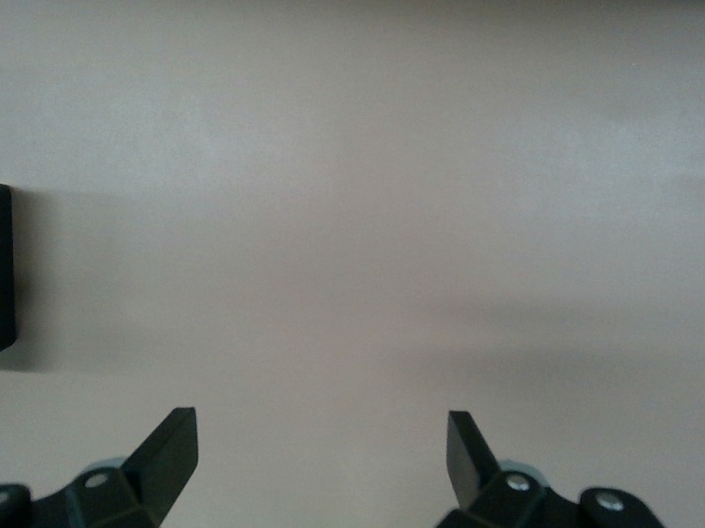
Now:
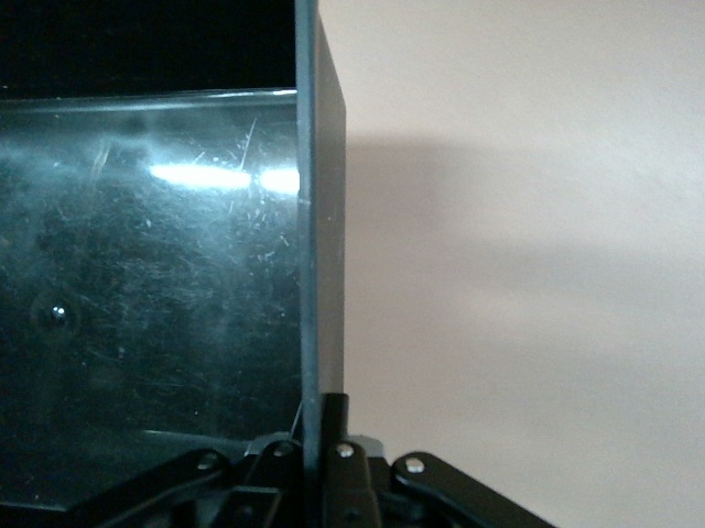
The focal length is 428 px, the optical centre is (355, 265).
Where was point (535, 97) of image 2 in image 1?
[484, 101]
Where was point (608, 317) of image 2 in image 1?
[538, 214]
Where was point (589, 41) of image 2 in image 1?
[506, 71]
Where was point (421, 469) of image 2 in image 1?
on the gripper
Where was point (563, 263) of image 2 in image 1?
[510, 186]
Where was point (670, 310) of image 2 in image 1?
[570, 206]
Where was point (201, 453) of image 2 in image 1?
on the gripper
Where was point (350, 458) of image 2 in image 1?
on the gripper
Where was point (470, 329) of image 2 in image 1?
[466, 229]
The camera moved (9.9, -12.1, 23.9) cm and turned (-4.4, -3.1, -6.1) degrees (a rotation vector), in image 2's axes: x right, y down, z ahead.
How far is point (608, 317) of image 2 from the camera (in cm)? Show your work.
Match in image 1: (538, 214)
Lens distortion: small
Corrected for the turn = (538, 214) rotated by (4.4, 3.1, 6.1) degrees = (575, 200)
Disparity in y = 200 - 317 = -117 px
Pixels from centre = 200 - 265 = -65 px
Depth = (focal length * move down - pixels from centre * move ahead) / disparity = (428 * (-12.1) - (-65) * 23.9) / (-117) = (-5178.8 - (-1553.5)) / (-117) = -3625.3 / (-117) = 31.0 cm
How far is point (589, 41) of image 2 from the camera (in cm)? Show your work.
Match in image 1: (506, 71)
Lens distortion: small
Corrected for the turn = (506, 71) rotated by (4.4, 3.1, 6.1) degrees = (562, 45)
Disparity in x = 562 - 589 = -27 px
Pixels from centre = 562 - 355 = 207 px
Depth = (focal length * move right - pixels from centre * move ahead) / disparity = (428 * 9.9 - 207 * 23.9) / (-27) = (4237.2 - 4947.3) / (-27) = -710.1 / (-27) = 26.3 cm
